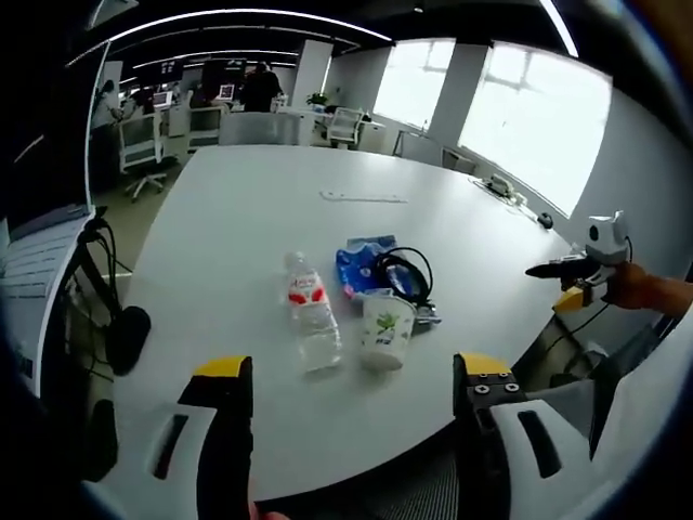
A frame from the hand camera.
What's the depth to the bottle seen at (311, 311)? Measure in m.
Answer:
0.263 m
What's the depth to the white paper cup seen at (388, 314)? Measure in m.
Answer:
0.270 m
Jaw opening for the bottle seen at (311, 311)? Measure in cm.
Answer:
4.9 cm
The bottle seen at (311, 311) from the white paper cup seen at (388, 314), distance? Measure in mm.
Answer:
93 mm
